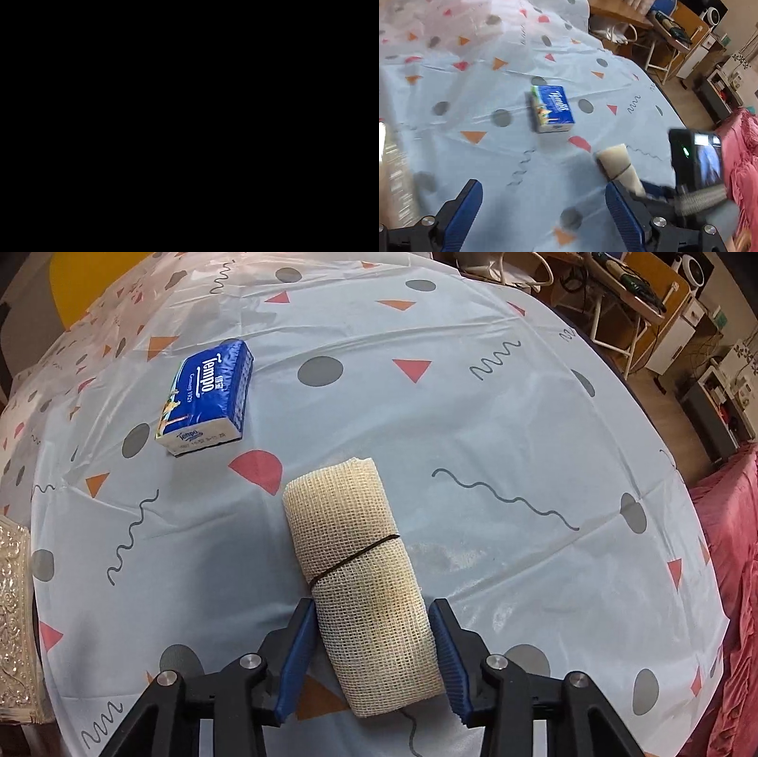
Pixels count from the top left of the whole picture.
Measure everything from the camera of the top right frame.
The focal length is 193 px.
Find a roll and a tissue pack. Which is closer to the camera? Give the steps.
Roll: pixel (620, 165), depth ≈ 26.0 cm
Tissue pack: pixel (553, 108), depth ≈ 28.6 cm
Comparison: 26.0 < 28.6
Closer to the camera: roll
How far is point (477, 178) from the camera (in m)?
0.227
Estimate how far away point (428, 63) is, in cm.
29.6
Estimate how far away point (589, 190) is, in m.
0.260
